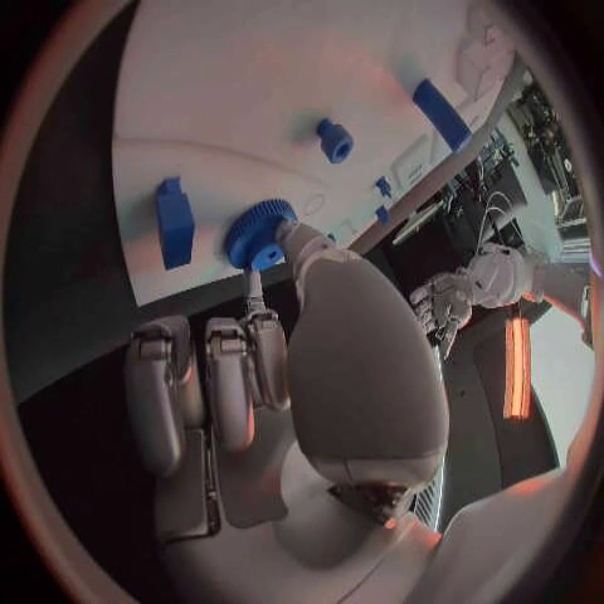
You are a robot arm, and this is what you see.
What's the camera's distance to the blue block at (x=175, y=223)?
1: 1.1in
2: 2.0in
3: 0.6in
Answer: 2
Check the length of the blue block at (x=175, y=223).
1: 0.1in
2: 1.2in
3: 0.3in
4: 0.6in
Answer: 2
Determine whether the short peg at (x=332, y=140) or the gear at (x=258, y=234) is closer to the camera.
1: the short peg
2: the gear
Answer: 1
